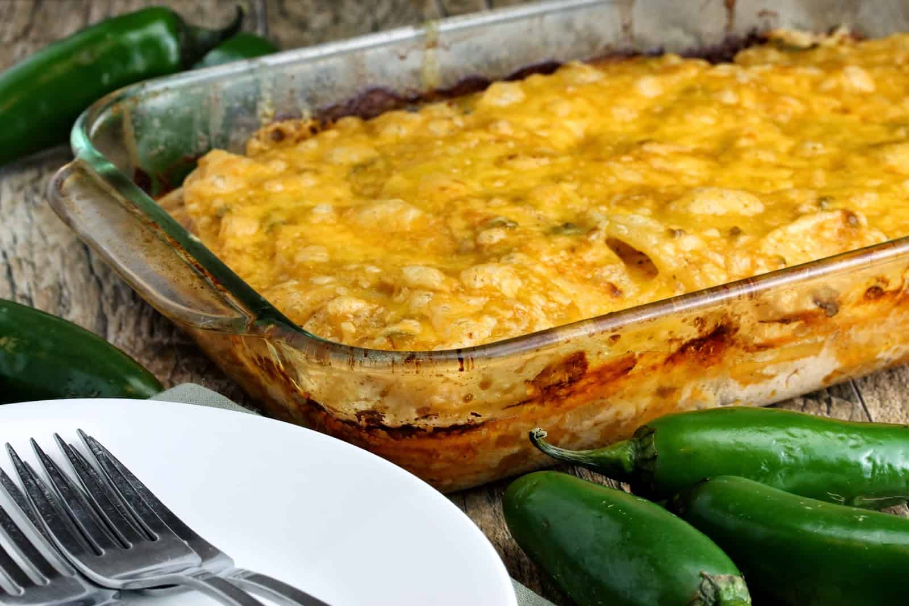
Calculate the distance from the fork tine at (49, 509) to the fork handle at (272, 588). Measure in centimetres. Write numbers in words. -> Eight centimetres.
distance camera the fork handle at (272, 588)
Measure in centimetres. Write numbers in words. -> Fifty-five centimetres.
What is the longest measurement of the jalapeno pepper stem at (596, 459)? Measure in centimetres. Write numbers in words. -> Four centimetres.
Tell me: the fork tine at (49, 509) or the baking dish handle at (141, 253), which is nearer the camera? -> The fork tine.
